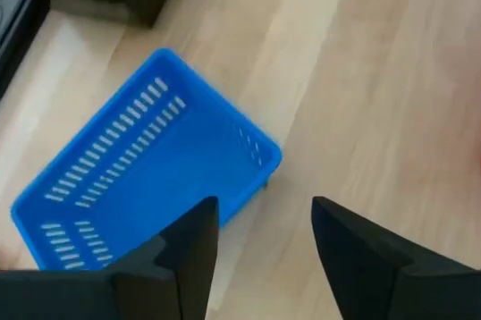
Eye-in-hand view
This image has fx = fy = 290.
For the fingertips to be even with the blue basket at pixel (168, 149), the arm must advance 12.9 cm.
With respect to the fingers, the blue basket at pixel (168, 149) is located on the left.
